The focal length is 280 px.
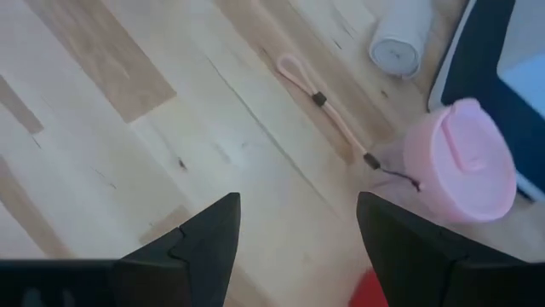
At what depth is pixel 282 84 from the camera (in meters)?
0.271

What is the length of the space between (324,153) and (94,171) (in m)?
0.192

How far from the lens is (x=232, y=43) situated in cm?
26.3

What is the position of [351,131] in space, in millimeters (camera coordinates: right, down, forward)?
(80, -25, 286)

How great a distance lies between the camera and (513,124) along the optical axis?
27.9 centimetres

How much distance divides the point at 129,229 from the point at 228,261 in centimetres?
13.9

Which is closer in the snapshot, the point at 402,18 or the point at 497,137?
the point at 497,137

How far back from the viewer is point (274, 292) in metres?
0.217

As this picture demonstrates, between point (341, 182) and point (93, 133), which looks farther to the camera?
point (341, 182)

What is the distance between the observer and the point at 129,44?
0.747 feet

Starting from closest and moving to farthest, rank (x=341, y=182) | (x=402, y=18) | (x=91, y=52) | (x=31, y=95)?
(x=31, y=95) → (x=91, y=52) → (x=341, y=182) → (x=402, y=18)

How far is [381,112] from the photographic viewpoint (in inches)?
12.09

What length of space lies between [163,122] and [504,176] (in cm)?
27.3

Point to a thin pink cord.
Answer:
(317, 97)

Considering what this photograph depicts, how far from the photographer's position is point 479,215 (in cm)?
19.7

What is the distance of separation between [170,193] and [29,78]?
129mm

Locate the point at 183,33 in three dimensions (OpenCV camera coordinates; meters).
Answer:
(-0.081, -0.110, 0.248)

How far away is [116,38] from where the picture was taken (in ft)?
0.739
